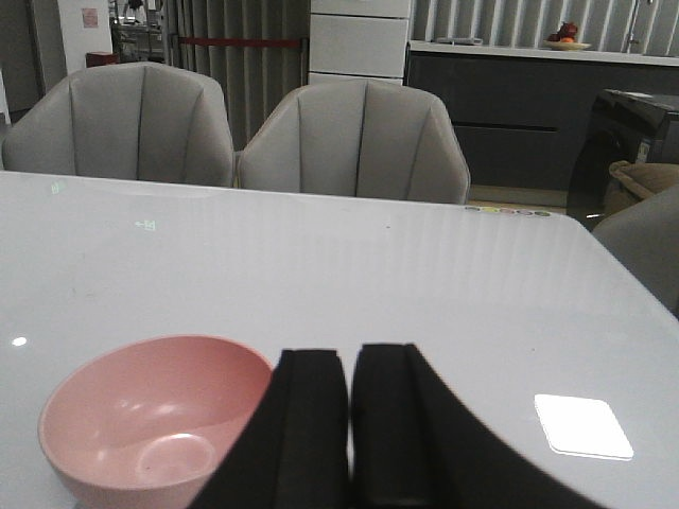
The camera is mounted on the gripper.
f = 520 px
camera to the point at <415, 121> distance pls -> About 109.2 cm
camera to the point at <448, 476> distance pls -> About 7.0 cm
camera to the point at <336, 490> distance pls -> About 7.0 cm
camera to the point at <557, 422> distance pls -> About 39.3 cm
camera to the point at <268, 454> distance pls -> About 7.6 cm
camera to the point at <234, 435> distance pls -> About 34.8 cm
